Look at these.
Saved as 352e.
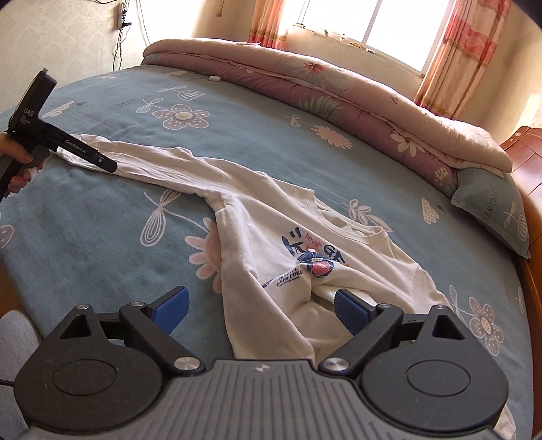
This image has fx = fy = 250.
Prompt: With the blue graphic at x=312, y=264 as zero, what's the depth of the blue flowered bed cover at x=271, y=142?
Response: by 348 mm

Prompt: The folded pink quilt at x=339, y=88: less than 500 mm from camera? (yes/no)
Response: no

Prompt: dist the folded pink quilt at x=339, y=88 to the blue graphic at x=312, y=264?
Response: About 819 mm apart.

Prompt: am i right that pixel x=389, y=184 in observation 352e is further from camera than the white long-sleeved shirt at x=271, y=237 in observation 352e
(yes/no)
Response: yes

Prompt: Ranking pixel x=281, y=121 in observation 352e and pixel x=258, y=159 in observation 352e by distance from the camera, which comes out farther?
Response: The farther one is pixel x=281, y=121 in observation 352e.

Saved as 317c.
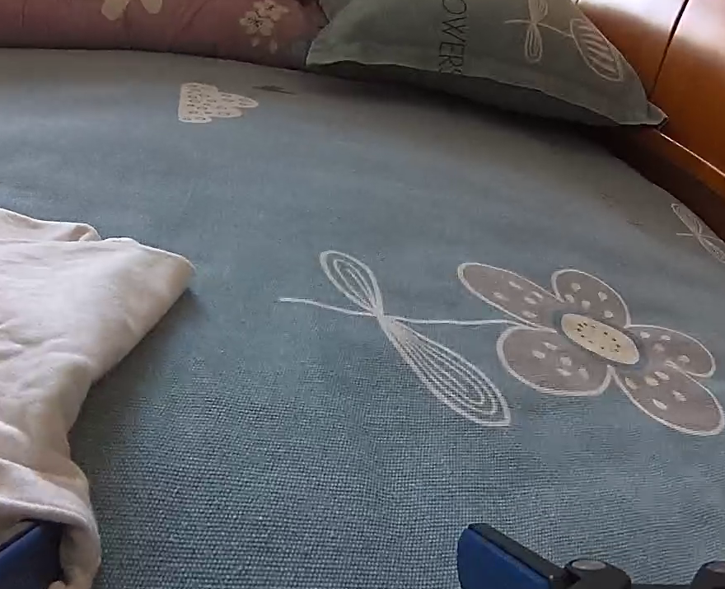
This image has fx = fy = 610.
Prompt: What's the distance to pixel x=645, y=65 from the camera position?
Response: 745 mm.

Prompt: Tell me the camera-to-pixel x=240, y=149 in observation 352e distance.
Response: 570 mm.

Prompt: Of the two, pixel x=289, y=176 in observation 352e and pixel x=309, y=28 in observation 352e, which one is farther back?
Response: Pixel x=309, y=28 in observation 352e is the farther one.

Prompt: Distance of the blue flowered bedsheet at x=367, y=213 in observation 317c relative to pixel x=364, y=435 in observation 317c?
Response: Best guess: 191 mm.

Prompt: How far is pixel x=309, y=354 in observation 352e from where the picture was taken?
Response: Close to 237 mm.

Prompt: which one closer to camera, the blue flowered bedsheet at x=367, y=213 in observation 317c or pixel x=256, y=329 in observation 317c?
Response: It looks like pixel x=256, y=329 in observation 317c is nearer.

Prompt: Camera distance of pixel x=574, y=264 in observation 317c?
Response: 392 mm from the camera.

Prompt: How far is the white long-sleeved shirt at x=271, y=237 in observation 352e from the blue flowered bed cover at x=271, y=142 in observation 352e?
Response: About 334 mm.

